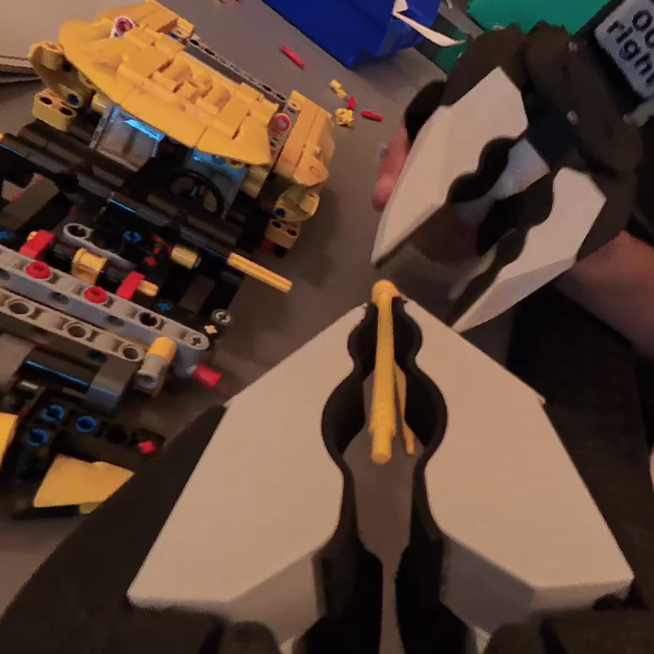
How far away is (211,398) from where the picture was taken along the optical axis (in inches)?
7.79

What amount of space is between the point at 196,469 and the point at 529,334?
11.27 inches

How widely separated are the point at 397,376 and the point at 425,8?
0.654m

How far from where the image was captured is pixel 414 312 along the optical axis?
0.407 ft

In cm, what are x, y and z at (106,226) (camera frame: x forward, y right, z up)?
(18.3, -6.9, 3.2)

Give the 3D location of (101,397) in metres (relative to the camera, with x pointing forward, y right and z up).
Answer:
(0.150, -0.059, -0.020)

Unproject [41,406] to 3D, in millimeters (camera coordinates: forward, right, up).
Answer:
(144, -71, -21)

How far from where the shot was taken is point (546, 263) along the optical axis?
0.590ft

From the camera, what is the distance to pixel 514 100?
20.1 centimetres

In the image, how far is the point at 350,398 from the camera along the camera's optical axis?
101mm

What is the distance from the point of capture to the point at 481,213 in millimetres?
238

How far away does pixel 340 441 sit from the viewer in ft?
0.323

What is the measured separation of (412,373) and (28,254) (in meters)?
0.126

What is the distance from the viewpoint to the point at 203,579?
0.219 ft

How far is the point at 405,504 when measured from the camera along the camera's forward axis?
203mm
